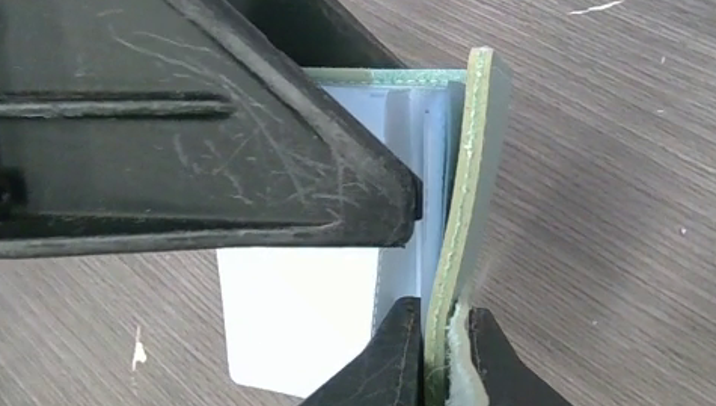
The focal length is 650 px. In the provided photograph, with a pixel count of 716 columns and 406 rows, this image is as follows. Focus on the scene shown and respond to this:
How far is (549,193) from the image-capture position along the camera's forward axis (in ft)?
0.929

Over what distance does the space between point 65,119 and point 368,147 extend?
5.2 cm

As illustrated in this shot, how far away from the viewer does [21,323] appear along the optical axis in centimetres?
41.0

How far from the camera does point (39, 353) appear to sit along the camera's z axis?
39.7 cm

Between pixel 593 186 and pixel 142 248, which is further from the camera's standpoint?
pixel 593 186

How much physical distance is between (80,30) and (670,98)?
0.237 meters

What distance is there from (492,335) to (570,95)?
0.202 meters

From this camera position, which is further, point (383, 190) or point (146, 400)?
point (146, 400)

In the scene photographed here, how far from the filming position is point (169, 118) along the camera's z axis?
0.381ft

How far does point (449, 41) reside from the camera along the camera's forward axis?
328 millimetres

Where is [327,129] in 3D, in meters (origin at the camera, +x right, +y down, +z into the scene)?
(-0.004, -0.012, 0.110)

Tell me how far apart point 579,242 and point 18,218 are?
0.213 metres

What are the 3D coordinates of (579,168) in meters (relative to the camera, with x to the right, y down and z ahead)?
(0.098, -0.016, 0.280)

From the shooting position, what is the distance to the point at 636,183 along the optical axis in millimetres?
266

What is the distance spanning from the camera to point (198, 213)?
0.119 m

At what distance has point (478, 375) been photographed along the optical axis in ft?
0.319

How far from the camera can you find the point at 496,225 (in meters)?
0.291

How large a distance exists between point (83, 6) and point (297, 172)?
43 millimetres

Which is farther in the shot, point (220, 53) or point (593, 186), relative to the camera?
point (593, 186)

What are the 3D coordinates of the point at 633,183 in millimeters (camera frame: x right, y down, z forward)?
(118, -9, 267)

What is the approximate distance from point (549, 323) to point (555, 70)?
11.8cm

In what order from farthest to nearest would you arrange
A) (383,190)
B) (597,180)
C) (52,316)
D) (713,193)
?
(52,316), (597,180), (713,193), (383,190)

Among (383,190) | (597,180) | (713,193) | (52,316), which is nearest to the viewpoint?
(383,190)
